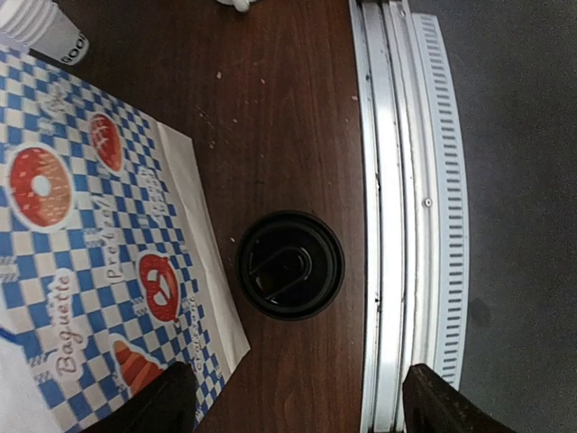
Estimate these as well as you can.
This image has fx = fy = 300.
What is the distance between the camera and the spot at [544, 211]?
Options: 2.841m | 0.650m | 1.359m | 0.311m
0.311m

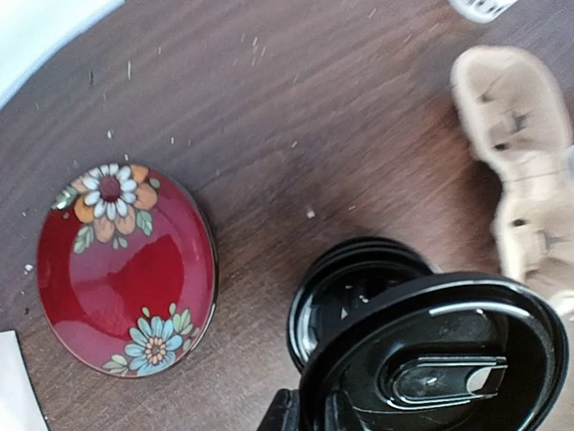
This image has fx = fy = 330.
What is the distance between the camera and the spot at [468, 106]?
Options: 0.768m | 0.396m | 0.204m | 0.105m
0.204m

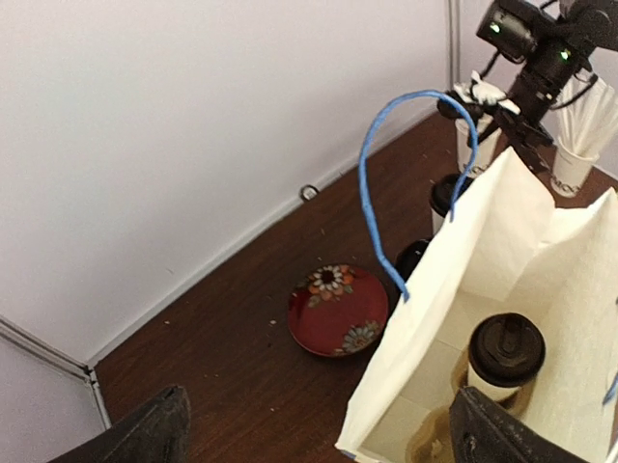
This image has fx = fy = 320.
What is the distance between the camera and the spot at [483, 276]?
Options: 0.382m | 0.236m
0.382m

